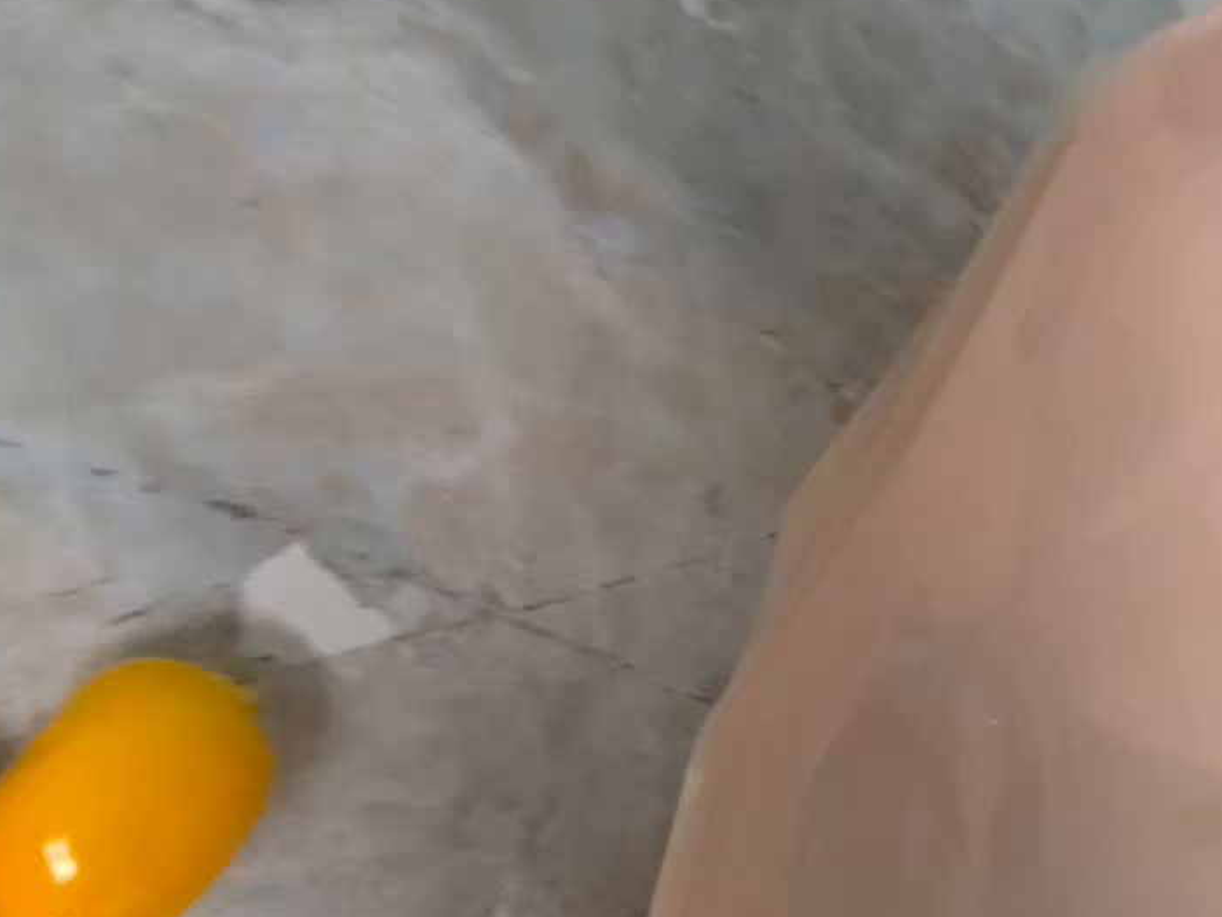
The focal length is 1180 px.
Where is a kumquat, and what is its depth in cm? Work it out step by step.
Pixel: (114, 832)
Opposite edges: (23, 753), (194, 904)
Size in pixels = √((194 - 23)² + (904 - 753)²) = 228 px
True size ≈ 2.4 cm
Distance = focal length · true size / size in pixels = 1180 · 2.4 / 228 = 12.4 cm
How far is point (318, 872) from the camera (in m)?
0.159
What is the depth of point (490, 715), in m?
0.172
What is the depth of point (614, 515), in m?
0.182
